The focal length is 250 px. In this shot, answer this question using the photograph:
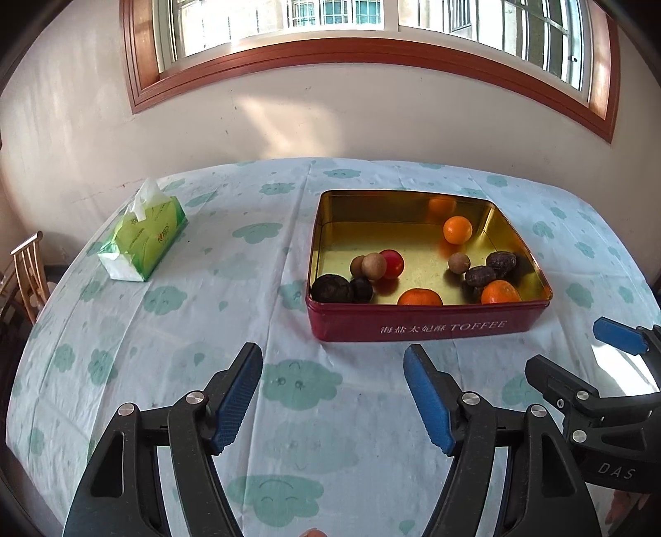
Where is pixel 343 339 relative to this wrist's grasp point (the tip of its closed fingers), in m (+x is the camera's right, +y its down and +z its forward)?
(0.010, 0.016, 0.082)

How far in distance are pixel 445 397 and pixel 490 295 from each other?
180mm

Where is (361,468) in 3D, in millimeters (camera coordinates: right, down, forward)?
(21, 134, 143)

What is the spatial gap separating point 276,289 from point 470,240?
25.6 cm

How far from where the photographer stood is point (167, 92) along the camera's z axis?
44.9 cm

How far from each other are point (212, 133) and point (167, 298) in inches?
21.49

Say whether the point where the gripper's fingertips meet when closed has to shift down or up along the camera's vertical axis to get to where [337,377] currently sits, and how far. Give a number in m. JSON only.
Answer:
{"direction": "down", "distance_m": 0.044}

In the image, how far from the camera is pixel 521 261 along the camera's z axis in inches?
9.09

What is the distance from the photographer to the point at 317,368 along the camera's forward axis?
200 mm

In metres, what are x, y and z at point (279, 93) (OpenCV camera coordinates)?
(-0.127, -0.453, 0.487)

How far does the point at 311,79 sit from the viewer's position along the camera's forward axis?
1.506ft

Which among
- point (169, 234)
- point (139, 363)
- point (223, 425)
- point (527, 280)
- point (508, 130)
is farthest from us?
point (508, 130)

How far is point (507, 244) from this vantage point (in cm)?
26.1

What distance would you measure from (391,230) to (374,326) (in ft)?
0.54

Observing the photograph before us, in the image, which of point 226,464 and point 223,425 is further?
point 226,464

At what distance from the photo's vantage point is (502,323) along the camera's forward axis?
19.3 centimetres

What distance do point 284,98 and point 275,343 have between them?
22.64 inches

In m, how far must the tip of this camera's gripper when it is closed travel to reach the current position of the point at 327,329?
0.07

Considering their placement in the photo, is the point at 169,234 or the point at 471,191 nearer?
the point at 169,234

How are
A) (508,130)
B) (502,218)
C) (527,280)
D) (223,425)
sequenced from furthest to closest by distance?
(508,130) > (502,218) > (527,280) > (223,425)

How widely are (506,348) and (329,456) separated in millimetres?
187

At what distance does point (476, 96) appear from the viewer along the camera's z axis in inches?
16.68

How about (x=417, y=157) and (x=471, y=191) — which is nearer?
(x=471, y=191)

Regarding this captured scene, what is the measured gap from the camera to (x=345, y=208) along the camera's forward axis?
0.32 m

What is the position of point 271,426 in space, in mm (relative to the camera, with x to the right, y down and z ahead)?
(-46, 112, 167)

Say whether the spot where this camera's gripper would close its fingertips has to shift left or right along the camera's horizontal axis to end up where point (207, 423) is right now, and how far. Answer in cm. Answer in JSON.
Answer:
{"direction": "left", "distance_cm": 3.9}

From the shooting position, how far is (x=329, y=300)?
8.55 inches
